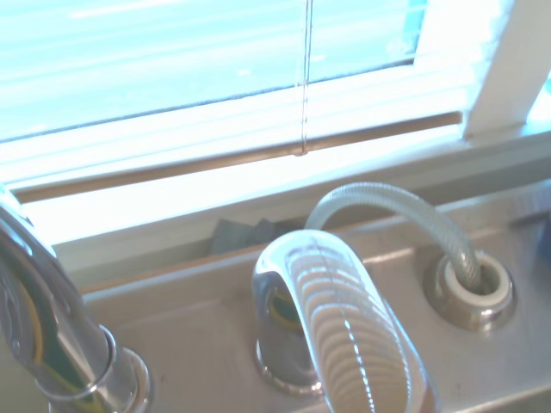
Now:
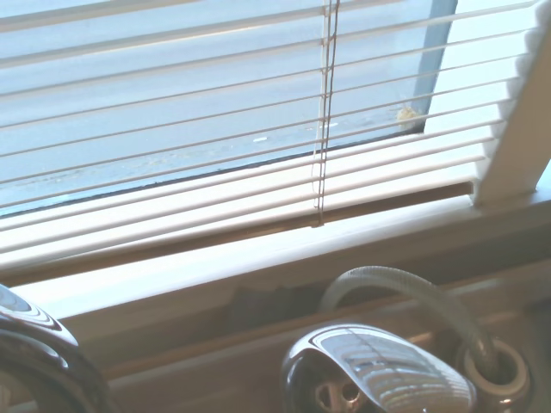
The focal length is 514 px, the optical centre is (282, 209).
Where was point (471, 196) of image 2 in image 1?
[460, 127]
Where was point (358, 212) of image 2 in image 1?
[344, 143]
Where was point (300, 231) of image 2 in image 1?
[284, 161]
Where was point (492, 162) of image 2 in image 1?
[482, 87]
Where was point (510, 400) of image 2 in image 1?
[491, 311]
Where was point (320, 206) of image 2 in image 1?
[304, 135]
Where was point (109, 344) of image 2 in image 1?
[90, 277]
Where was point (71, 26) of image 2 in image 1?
out of view
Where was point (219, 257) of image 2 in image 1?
[200, 189]
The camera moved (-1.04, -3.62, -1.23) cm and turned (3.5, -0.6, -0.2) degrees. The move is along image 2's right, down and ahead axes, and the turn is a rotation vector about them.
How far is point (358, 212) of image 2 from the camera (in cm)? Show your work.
In image 1: (344, 143)
Lens distortion: small
With the camera's turn undone = (344, 143) rotated by (-3.5, 0.6, 0.2) degrees = (349, 175)
Parallax in y = 175 - 212 = -37 px
Pixels from centre = 175 - 209 = -34 px
Depth = (focal length * move down - pixels from centre * move ahead) / parallax = (514 * (-3.62) - (-34) * (-1.23)) / (-37) = (-1860.68 - 41.82) / (-37) = -1902.5 / (-37) = 51.4 cm
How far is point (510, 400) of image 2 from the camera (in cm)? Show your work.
In image 1: (491, 311)
Lens distortion: small
With the camera's turn undone = (491, 311) rotated by (-3.5, 0.6, 0.2) degrees = (500, 345)
Parallax in y = 345 - 400 = -55 px
Pixels from centre = 345 - 209 = 136 px
Depth = (focal length * move down - pixels from centre * move ahead) / parallax = (514 * (-3.62) - 136 * (-1.23)) / (-55) = (-1860.68 - (-167.28)) / (-55) = -1693.4 / (-55) = 30.8 cm
